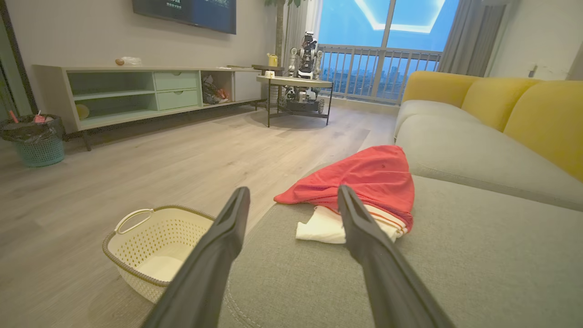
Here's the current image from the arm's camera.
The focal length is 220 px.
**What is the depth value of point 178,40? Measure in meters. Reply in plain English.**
2.00 m or so.

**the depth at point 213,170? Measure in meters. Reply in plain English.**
About 1.30 m from the camera.

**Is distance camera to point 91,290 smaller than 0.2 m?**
no

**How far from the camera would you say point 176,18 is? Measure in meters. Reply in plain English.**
That's 1.86 m.

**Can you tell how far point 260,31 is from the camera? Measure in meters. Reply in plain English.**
It's roughly 2.98 m from the lens.

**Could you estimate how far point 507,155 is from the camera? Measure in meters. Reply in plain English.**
Around 0.80 m.

